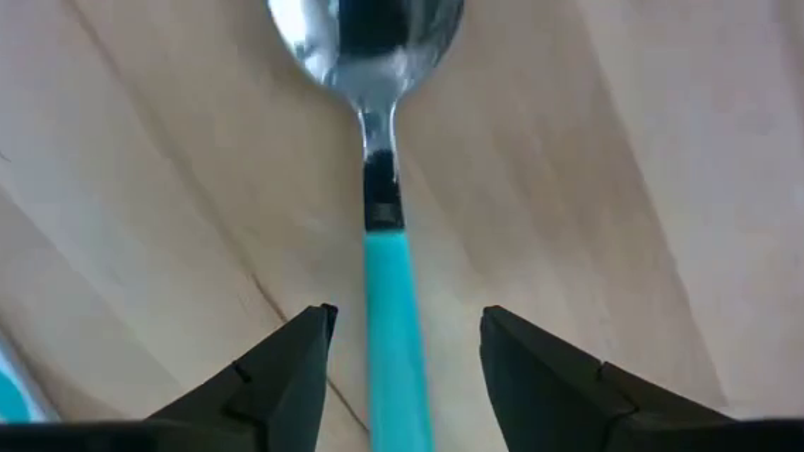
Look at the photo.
> Which is nearer the gripper: the plain teal-handled spoon, or the teal-and-white handle at (x=399, y=407)?
a. the teal-and-white handle
b. the plain teal-handled spoon
a
